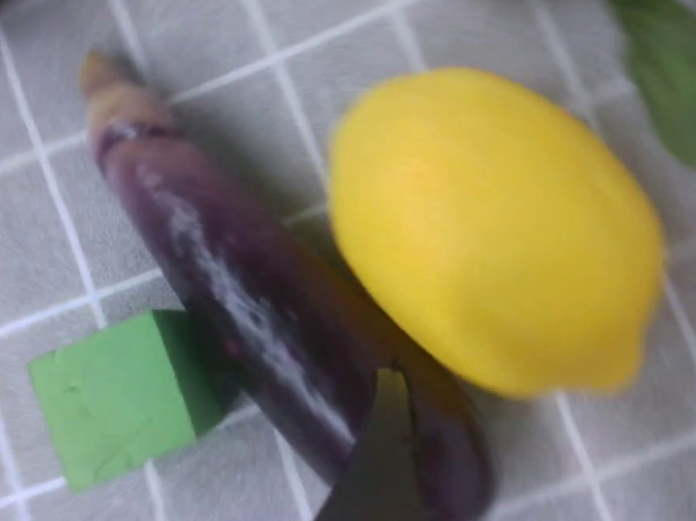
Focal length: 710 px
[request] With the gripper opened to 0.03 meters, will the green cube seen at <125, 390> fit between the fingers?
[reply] No
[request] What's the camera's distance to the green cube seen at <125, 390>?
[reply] 0.179 meters
